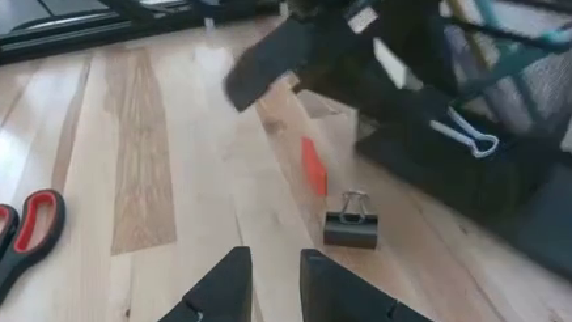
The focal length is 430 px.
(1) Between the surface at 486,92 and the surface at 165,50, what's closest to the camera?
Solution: That's the surface at 486,92.
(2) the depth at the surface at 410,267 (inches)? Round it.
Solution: Roughly 10 inches from the viewpoint.
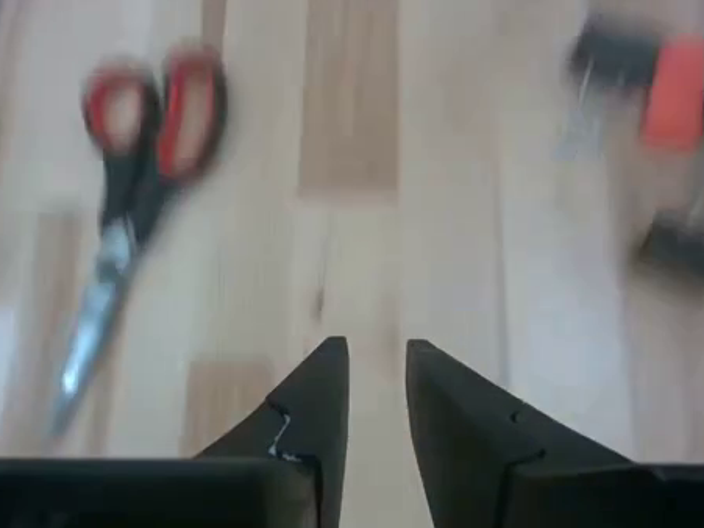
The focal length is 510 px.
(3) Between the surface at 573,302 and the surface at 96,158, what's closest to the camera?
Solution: That's the surface at 573,302.
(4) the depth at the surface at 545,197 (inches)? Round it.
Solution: Roughly 9 inches from the viewpoint.
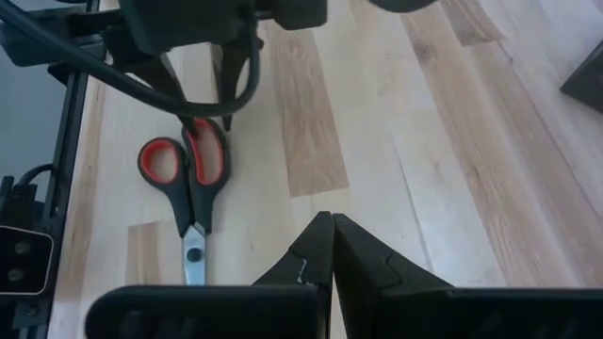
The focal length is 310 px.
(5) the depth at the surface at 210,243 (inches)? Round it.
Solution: Roughly 9 inches from the viewpoint.
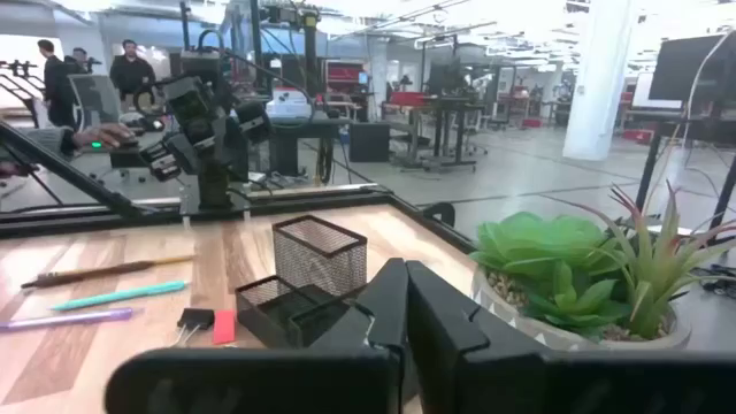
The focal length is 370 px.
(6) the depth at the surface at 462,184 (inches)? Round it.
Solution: Roughly 170 inches from the viewpoint.
